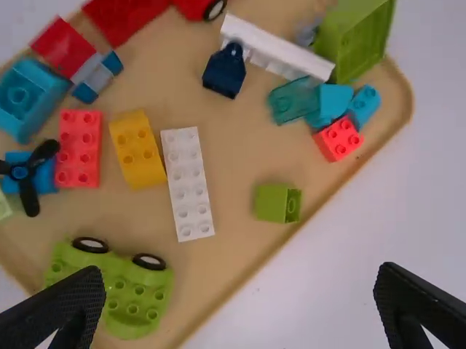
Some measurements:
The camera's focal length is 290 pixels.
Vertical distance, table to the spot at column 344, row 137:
2.5 centimetres
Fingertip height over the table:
17.5 centimetres
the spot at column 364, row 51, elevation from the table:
3.7 centimetres
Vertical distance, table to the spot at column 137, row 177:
2.0 centimetres
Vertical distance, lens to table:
26.9 centimetres
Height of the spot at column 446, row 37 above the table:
0.0 centimetres
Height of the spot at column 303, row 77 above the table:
2.9 centimetres
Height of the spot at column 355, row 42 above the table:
4.6 centimetres
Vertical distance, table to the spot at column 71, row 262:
3.3 centimetres
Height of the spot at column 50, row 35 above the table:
3.5 centimetres
